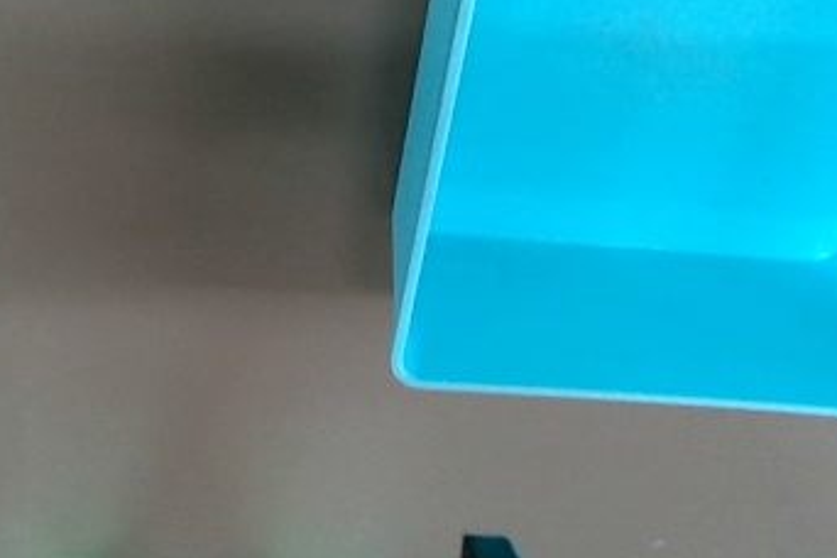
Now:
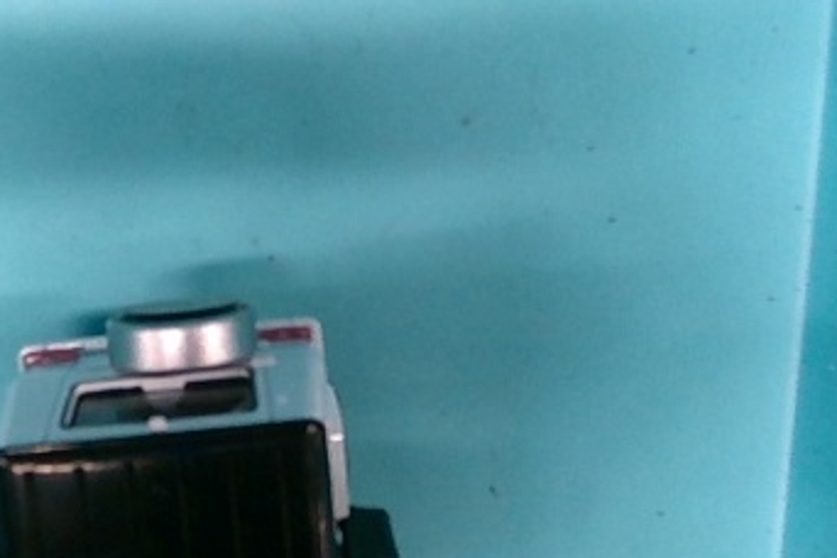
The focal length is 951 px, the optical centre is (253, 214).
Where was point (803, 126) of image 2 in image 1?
out of view
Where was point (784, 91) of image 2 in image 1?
out of view
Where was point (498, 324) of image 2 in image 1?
out of view
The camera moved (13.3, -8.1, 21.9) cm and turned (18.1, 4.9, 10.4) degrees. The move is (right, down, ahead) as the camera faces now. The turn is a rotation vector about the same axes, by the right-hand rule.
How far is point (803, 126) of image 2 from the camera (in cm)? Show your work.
Match in image 1: out of view, so can't triangulate
Estimated depth ≈ 18.7 cm
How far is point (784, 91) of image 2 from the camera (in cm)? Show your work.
Match in image 1: out of view, so can't triangulate
Estimated depth ≈ 18.4 cm
